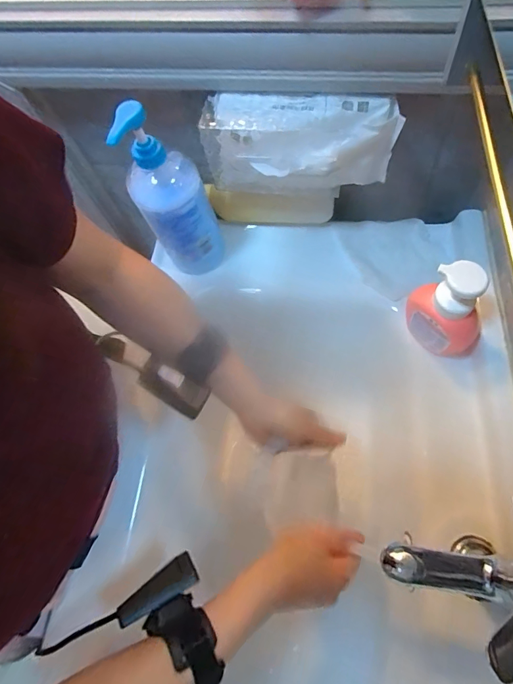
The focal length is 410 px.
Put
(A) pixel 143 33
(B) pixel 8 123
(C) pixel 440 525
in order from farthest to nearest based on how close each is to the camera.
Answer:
(C) pixel 440 525
(A) pixel 143 33
(B) pixel 8 123

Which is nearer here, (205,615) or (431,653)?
(205,615)

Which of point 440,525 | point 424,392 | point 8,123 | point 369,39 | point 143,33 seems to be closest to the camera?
point 8,123

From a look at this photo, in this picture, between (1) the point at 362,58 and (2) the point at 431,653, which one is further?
(2) the point at 431,653

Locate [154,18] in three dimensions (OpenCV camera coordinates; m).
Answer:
(-0.110, -0.352, 0.414)

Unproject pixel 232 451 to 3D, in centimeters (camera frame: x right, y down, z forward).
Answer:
(-2.8, 13.9, 57.7)

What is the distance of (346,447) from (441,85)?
1.567ft

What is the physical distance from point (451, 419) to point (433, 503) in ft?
0.33

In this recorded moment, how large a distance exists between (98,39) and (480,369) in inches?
23.44

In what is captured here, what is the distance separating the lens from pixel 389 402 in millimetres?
575

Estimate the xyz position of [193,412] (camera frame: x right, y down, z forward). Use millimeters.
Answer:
(-57, 63, 411)

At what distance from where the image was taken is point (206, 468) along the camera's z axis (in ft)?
1.88

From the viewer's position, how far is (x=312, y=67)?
421mm

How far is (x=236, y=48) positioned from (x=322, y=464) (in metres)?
0.46

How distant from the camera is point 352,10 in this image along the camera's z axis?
372 mm

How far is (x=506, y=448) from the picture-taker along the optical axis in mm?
463

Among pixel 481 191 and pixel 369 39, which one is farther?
pixel 481 191

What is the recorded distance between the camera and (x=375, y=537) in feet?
1.76

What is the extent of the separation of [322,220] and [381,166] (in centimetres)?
13.1

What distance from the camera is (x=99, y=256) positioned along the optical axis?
1.266 feet

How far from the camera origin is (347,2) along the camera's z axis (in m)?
0.37

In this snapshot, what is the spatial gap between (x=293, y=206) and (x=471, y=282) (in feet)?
0.91

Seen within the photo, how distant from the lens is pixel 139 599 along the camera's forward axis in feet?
1.30
